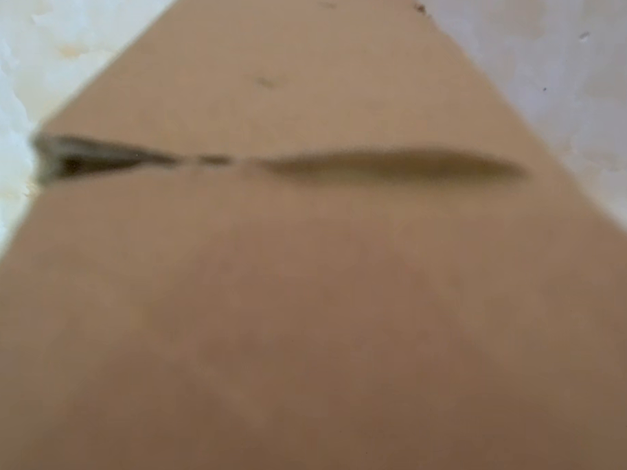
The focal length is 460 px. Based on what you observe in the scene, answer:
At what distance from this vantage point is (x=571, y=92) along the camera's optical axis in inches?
8.73

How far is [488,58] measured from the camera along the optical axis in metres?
0.223

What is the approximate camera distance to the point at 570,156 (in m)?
0.226

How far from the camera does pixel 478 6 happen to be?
0.220 m

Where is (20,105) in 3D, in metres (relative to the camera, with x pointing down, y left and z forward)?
(-0.068, 0.165, 0.248)

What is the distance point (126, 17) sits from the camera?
0.235 metres

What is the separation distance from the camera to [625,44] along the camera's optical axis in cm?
21.7

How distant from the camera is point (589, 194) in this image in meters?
0.226

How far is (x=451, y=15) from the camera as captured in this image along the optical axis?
0.221 metres

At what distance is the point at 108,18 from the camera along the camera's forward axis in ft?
0.776
